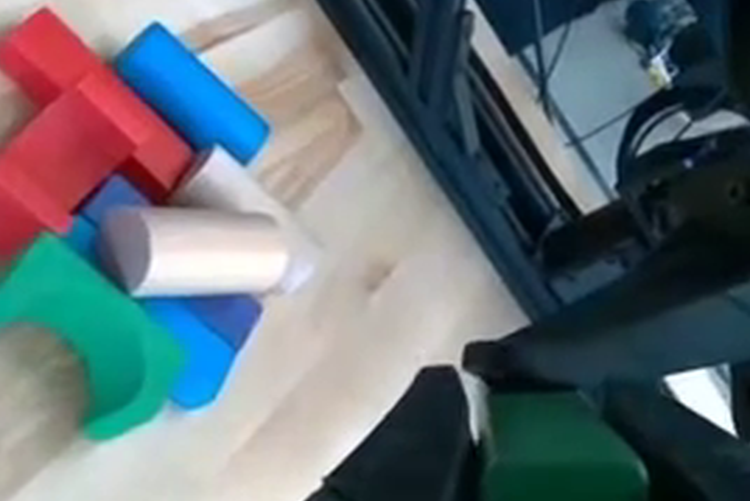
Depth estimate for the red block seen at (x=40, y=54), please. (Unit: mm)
I'd say 315 mm.
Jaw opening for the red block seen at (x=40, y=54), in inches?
About 1.0 in.
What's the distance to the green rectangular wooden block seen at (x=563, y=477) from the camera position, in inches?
Looks like 3.0 in.
